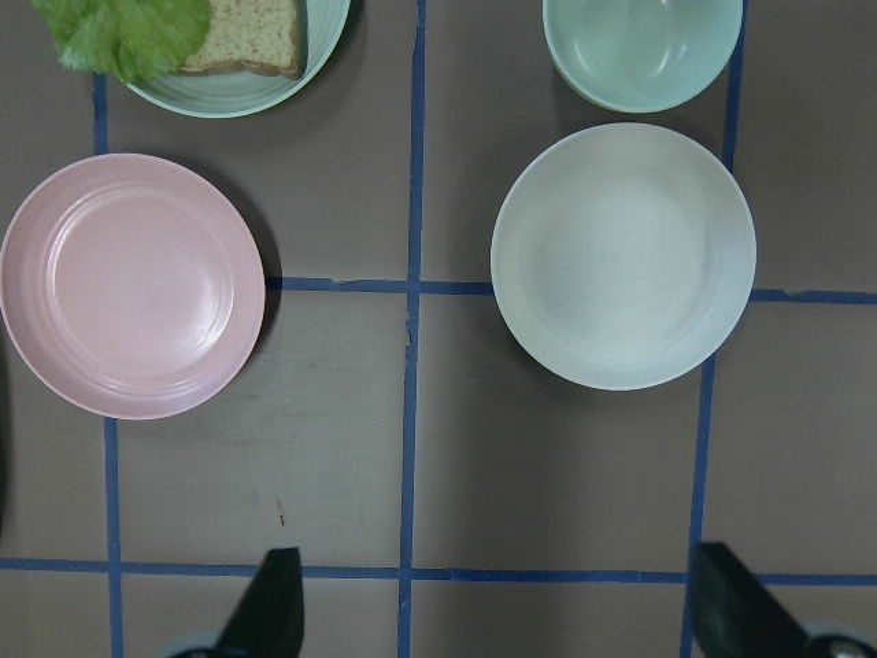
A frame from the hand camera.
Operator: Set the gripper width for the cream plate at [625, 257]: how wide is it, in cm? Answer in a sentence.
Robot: The cream plate at [625, 257] has a width of 20.1 cm.
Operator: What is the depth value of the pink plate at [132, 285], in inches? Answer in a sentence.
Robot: The pink plate at [132, 285] lies at roughly 19.7 in from the camera.
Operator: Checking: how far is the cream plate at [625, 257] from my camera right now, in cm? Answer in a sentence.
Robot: Relative to the camera, the cream plate at [625, 257] sits at a depth of 49.9 cm.
